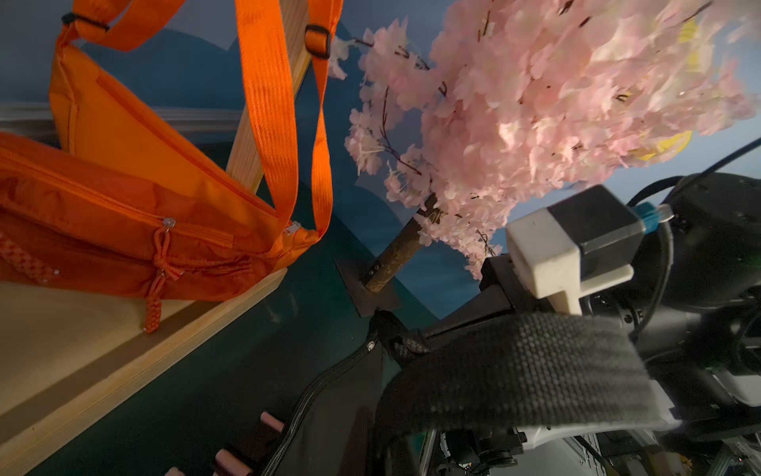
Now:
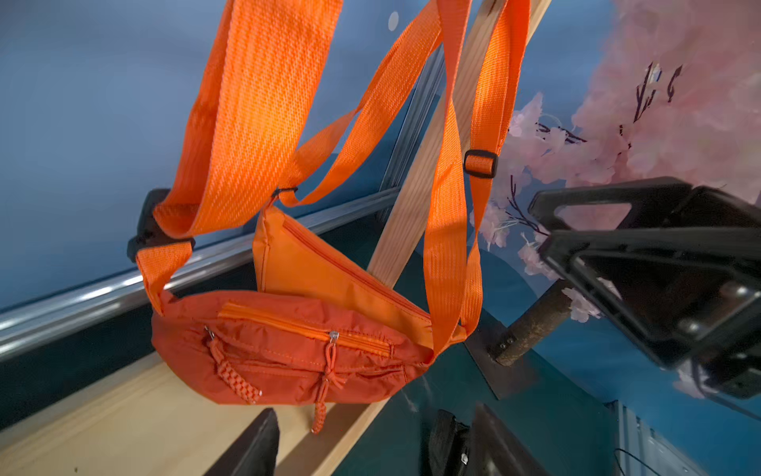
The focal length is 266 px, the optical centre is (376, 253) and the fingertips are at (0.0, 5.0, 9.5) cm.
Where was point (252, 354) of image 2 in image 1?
[42, 225]
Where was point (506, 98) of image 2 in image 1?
out of view
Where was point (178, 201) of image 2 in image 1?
out of view
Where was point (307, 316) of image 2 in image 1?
[131, 196]
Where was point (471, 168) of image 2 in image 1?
[311, 46]
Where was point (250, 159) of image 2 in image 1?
out of view
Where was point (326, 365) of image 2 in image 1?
[155, 252]
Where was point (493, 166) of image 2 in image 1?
[326, 43]
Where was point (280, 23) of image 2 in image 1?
out of view
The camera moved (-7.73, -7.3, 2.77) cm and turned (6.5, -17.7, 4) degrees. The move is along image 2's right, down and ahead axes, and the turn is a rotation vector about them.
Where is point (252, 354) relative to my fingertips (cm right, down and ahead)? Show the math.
Same point in image 1: (42, 225)
Lens distortion: small, but non-square pixels can throw off triangulation
Depth by eye ≈ 26.5 cm
Right of the camera ≈ -12.3 cm
Down from the camera ≈ 9.3 cm
Offset = (right, down, depth) - fingertips = (-12.3, 9.3, 26.5) - (0.0, 5.0, 9.5) = (-12.3, 4.3, 17.0) cm
Between the fingers? no
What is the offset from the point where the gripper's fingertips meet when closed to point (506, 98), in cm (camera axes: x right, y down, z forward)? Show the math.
Same point in image 1: out of view, so can't triangulate
Depth by eye ≈ 20.9 cm
Right of the camera ≈ 10.2 cm
Down from the camera ≈ -11.4 cm
Offset = (right, down, depth) - fingertips = (10.2, -11.4, 20.9) - (0.0, 5.0, 9.5) = (10.2, -16.4, 11.4) cm
Between the fingers? no
